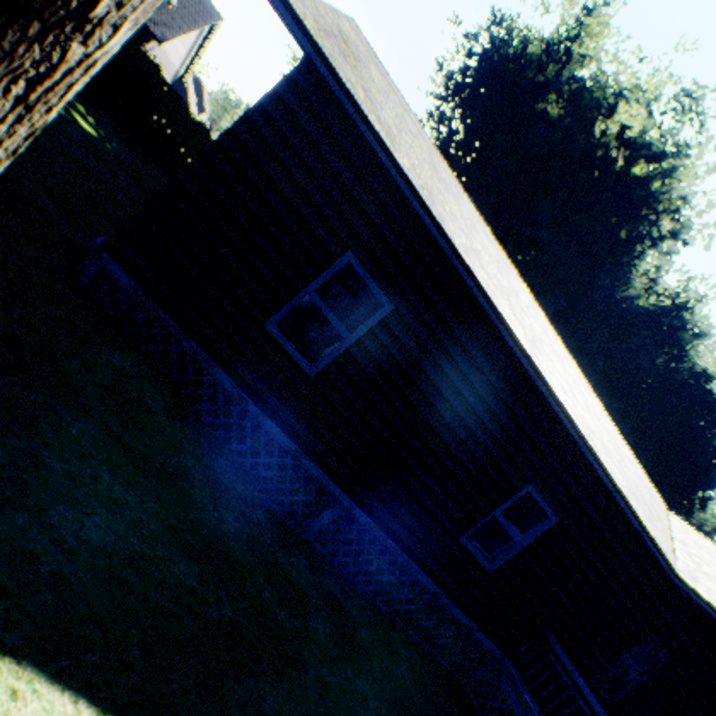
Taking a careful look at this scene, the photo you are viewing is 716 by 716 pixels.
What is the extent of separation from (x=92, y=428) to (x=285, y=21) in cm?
470

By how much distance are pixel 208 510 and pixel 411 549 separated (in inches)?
156

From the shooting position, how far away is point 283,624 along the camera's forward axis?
6.29 m

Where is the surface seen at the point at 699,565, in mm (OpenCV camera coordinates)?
(6915, 4203, 10406)

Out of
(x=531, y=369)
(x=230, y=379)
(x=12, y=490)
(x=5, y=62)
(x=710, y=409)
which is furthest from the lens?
(x=710, y=409)

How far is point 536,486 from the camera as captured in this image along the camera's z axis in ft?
30.4

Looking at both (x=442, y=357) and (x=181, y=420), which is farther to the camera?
(x=442, y=357)

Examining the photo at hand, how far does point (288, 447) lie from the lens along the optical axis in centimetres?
825

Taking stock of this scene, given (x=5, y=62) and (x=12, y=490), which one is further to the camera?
(x=12, y=490)

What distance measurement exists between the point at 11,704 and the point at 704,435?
4585 centimetres

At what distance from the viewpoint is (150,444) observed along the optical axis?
22.1 feet

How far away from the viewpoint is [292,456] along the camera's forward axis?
8.48 metres

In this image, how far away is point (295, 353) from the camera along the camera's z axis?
8.07m

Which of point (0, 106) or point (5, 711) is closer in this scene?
point (0, 106)

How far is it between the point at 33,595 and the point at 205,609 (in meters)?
1.88

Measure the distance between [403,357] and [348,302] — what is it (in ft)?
32.9

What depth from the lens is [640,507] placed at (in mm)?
9067

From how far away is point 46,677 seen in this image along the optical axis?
3369 mm

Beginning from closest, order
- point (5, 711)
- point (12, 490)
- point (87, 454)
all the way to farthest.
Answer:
point (5, 711) < point (12, 490) < point (87, 454)

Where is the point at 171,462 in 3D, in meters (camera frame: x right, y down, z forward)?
(-2.34, 1.35, 6.83)

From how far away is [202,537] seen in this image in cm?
625

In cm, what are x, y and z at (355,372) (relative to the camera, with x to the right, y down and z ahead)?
(-3, 26, 824)

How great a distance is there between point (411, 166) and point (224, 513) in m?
5.11
